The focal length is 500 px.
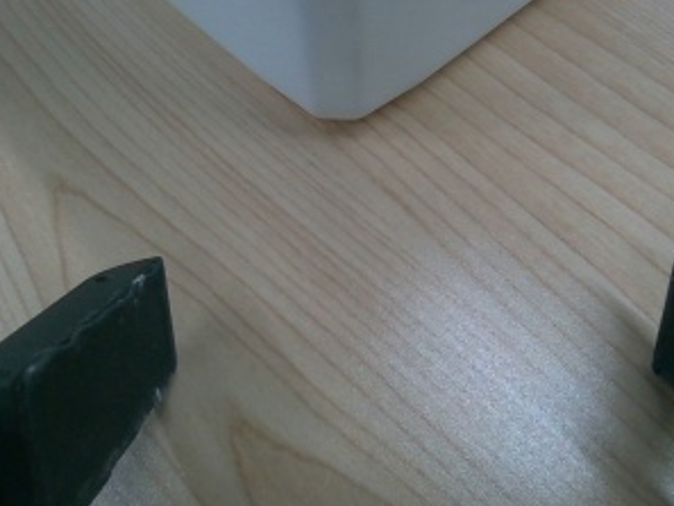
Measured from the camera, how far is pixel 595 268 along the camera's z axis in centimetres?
10.2

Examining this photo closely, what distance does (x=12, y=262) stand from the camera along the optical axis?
0.113 metres

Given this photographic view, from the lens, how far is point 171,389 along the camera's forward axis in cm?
9.8

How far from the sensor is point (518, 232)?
0.107 metres

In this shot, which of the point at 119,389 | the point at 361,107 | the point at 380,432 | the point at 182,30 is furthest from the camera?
the point at 182,30

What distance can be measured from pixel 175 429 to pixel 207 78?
3.48 inches

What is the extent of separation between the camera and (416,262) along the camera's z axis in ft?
0.348

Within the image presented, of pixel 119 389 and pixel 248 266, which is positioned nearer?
pixel 119 389

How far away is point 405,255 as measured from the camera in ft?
0.351

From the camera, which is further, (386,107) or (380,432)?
(386,107)

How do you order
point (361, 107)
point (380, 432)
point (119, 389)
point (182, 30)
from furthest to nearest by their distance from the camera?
1. point (182, 30)
2. point (361, 107)
3. point (380, 432)
4. point (119, 389)

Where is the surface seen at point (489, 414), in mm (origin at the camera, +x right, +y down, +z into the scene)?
(29, 30, 91)

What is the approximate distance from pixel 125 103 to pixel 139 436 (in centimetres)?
8.4

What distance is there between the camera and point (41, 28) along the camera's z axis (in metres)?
0.146

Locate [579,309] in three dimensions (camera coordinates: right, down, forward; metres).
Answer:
(0.050, 0.012, 0.099)

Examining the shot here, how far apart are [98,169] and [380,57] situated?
72 millimetres

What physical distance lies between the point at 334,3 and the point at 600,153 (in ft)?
0.239

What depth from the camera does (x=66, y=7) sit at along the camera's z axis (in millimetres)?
149

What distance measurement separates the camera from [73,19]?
14.6cm

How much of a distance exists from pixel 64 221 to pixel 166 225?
0.024 m

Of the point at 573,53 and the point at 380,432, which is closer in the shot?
the point at 380,432

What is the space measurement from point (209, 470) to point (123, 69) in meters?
0.106

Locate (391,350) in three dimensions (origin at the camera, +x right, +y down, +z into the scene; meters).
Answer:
(0.011, 0.019, 0.098)
